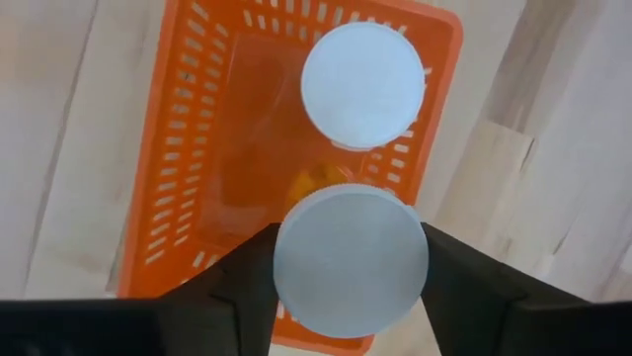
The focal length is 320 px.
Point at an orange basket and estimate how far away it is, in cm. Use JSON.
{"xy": [233, 141], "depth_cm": 18.2}
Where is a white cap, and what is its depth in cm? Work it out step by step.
Position in the image: (362, 79)
Endpoints: (362, 23), (362, 148)
Size in pixels = 148 − 23 = 125 px
True size ≈ 4.4 cm
Distance from the camera = focal length × true size / size in pixels = 320 × 4.4 / 125 = 11.3 cm
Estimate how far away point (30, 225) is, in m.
0.184
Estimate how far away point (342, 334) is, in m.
0.092
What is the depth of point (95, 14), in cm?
16.9
